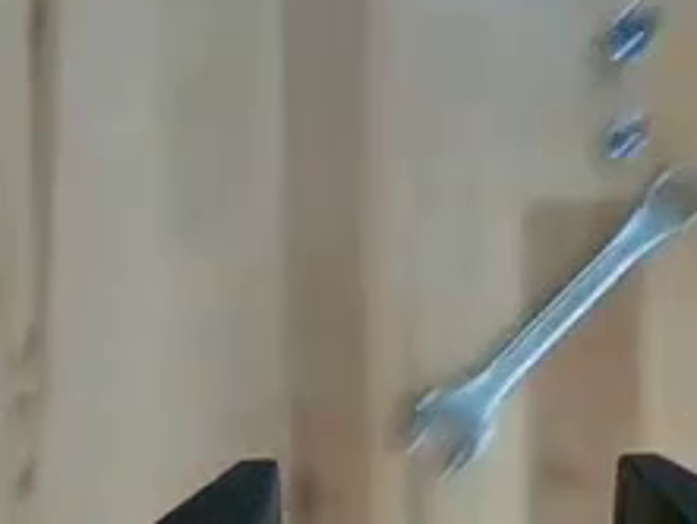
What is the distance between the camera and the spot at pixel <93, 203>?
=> The depth is 361 millimetres.
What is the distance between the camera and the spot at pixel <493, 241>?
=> The depth is 369 millimetres.
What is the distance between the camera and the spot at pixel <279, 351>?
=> The depth is 362 millimetres.
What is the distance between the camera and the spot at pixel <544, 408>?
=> The depth is 367 millimetres.
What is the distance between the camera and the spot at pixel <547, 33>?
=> The depth is 374 millimetres.
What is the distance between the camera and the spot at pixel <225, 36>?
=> The depth is 367 millimetres.
